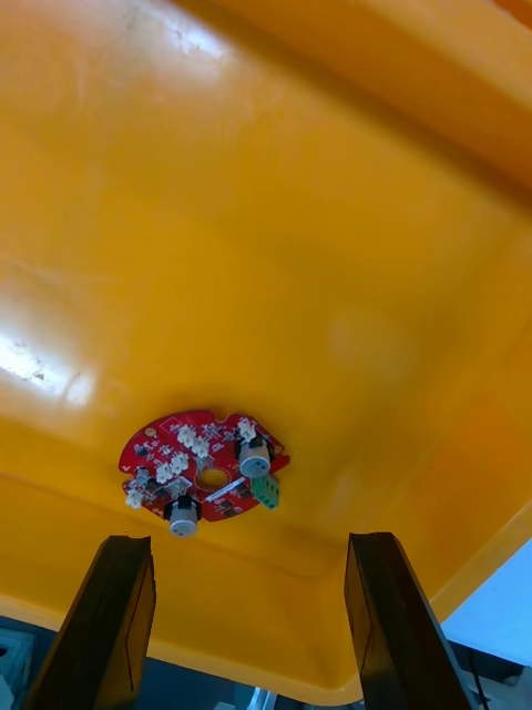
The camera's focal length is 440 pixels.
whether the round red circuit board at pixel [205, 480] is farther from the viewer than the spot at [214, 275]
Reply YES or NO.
YES
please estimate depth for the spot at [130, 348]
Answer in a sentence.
From the viewpoint of this photo, the spot at [130, 348] is 224 mm away.
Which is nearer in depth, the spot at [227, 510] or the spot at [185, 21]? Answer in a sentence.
Between the spot at [227, 510] and the spot at [185, 21], the one closer to the camera is the spot at [185, 21].
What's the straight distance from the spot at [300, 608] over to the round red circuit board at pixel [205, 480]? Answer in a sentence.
The real-world distance between the spot at [300, 608] and the round red circuit board at pixel [205, 480] is approximately 110 mm.
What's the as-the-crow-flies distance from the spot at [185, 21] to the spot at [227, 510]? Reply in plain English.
Straight-line distance, the spot at [185, 21] to the spot at [227, 510]: 247 mm.
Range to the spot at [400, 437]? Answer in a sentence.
Measured from the camera, the spot at [400, 437] is 247 mm away.
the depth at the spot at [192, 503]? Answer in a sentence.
The range from the camera to the spot at [192, 503] is 255 mm.
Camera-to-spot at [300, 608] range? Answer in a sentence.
From the lens, the spot at [300, 608] is about 279 mm away.
